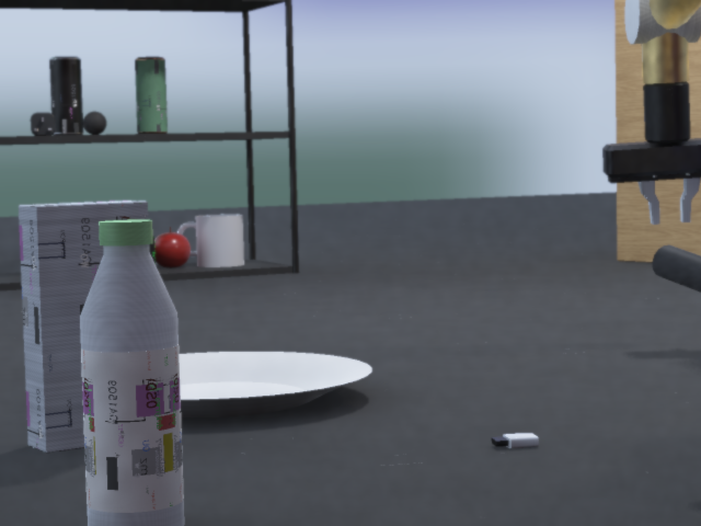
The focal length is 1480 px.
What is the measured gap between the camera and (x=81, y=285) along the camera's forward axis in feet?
3.529

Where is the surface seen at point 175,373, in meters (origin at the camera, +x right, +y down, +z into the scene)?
(-0.099, 0.062, 0.837)

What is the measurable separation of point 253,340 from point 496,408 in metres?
0.526

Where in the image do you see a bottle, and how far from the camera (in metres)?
[130,386], 0.818 metres

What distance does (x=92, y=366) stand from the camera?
0.823 meters

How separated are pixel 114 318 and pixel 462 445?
1.112 ft

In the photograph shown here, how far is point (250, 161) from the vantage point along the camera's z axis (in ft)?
9.055

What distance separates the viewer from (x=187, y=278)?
8.228 ft

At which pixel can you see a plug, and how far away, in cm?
(516, 441), 104.3 cm

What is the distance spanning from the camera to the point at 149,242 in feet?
2.734

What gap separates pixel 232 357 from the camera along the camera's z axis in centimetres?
139.6

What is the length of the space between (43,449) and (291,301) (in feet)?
3.405

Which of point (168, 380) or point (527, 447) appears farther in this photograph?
point (527, 447)

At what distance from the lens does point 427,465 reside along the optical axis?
3.275 feet

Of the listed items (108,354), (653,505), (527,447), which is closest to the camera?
(108,354)

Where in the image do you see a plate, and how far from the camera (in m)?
(260,380), 1.350 m

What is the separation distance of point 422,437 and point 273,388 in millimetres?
250

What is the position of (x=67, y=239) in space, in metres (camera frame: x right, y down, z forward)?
(-0.204, -0.017, 1.068)

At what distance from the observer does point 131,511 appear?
823mm

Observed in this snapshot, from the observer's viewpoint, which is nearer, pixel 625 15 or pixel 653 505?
pixel 653 505
